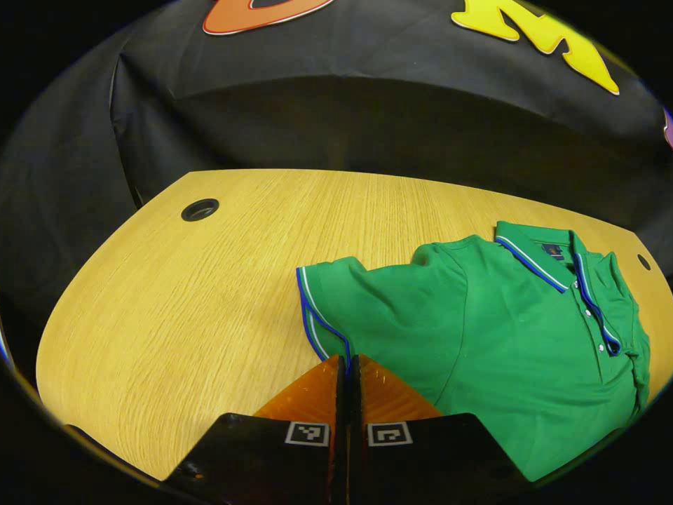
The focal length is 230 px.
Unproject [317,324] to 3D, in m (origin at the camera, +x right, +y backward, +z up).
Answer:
(-0.014, -0.151, -0.058)

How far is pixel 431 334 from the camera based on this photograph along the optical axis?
0.140m

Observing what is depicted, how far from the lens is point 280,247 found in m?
0.210

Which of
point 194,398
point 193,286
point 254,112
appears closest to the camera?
point 194,398

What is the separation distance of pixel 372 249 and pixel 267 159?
0.760 feet

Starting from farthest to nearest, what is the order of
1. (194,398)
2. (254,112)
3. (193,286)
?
(254,112)
(193,286)
(194,398)

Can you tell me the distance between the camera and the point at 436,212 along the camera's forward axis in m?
0.250

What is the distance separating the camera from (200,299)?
6.71 inches

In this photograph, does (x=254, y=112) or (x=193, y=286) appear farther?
(x=254, y=112)

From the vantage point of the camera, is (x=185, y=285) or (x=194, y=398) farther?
(x=185, y=285)

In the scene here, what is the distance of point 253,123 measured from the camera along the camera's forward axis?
251 millimetres

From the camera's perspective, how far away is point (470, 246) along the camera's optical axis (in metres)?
0.194

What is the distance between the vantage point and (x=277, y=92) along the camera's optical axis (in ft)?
0.696

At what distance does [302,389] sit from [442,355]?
0.321ft

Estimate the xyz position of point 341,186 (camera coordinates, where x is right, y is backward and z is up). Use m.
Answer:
(0.005, -0.287, 0.099)

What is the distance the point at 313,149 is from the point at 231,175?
148mm

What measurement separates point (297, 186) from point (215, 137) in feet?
0.557

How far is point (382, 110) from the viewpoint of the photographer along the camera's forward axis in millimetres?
225

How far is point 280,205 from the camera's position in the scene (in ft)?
0.855

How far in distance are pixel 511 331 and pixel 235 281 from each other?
24.2 cm

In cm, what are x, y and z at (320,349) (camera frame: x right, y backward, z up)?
(-1.2, -14.1, -7.6)

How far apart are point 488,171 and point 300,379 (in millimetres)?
369

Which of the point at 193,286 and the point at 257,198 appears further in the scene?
the point at 257,198
